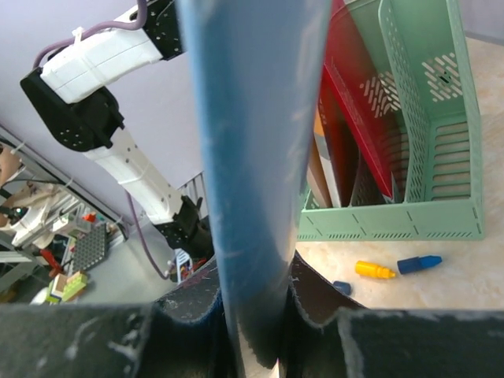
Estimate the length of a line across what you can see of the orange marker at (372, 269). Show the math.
Physical span: about 5.9 cm
Edge pixels: (355, 266), (395, 275)
Span in pixels = sqrt((395 - 355)^2 + (275 - 266)^2) = 41 px
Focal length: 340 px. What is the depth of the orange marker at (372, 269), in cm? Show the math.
Depth = focal length * physical span / span in pixels = 340 * 5.9 / 41 = 48.9 cm
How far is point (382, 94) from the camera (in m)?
0.600
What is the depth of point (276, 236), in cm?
6.8
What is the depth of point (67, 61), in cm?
41.9
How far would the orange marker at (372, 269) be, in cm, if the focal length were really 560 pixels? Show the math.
Depth = focal length * physical span / span in pixels = 560 * 5.9 / 41 = 80.6 cm
